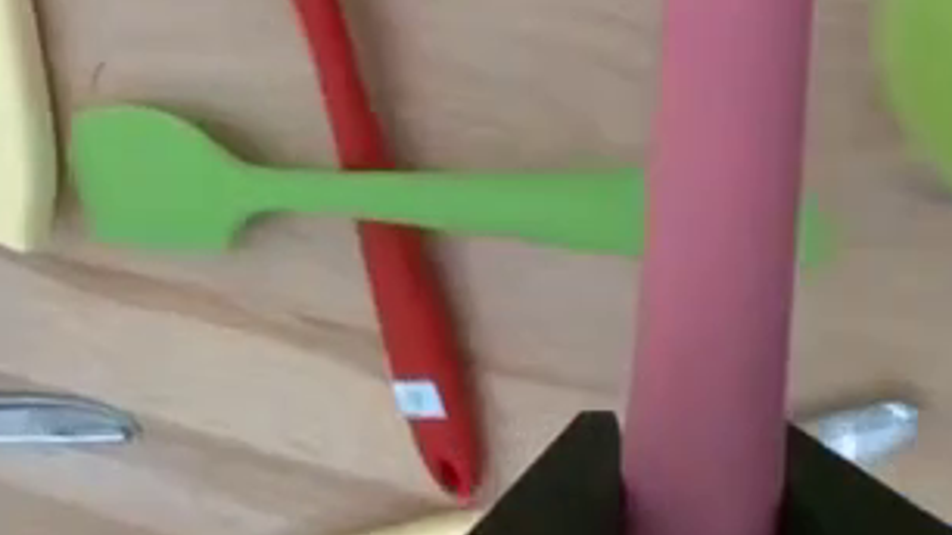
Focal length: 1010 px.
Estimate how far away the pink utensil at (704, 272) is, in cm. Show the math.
Physical size ≈ 1.2 cm
Edge pixels: (644, 268), (793, 278)
Size in the image = √((793 − 644)² + (278 − 268)²) = 149 px
Distance = focal length × physical size / size in the image = 1010 × 1.2 / 149 = 8.1 cm
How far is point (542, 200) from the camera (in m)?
0.223
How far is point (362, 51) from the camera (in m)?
0.230
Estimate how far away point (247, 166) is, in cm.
24.1
